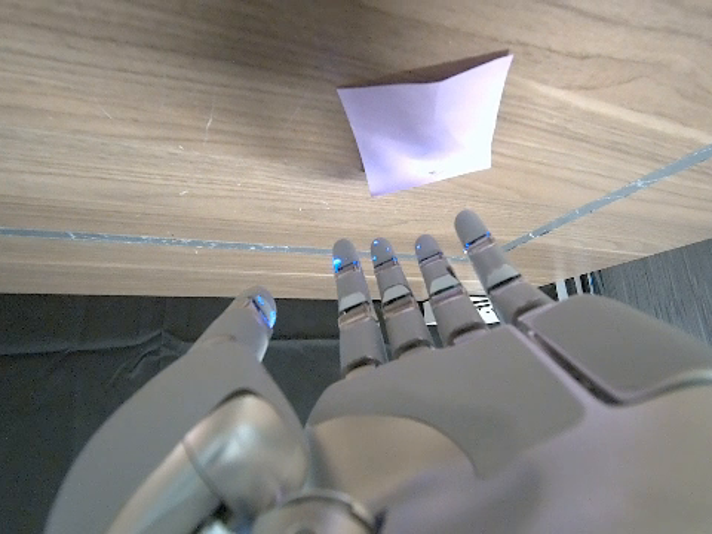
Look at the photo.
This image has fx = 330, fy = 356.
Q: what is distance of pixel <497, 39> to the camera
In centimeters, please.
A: 12.7 cm
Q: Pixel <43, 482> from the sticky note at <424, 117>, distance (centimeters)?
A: 61.5 cm
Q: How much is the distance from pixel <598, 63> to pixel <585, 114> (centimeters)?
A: 3.4 cm
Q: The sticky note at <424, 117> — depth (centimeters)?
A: 16.3 cm
